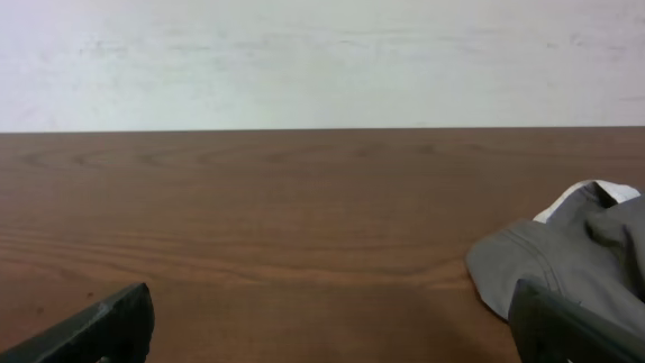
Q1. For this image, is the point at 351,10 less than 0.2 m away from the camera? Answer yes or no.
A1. no

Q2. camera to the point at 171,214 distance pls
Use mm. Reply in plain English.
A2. The distance from the camera to the point at 171,214 is 421 mm.

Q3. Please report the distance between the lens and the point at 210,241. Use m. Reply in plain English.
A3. Seen from the camera, the point at 210,241 lies at a depth of 0.377 m.

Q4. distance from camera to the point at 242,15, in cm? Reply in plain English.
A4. In camera coordinates, the point at 242,15 has a depth of 52.5 cm.

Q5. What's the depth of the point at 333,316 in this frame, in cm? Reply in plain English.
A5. Looking through the camera, the point at 333,316 is about 29.1 cm away.

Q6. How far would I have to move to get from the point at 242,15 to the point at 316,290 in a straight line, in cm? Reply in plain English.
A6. The segment joining the point at 242,15 and the point at 316,290 has a length of 41.1 cm.

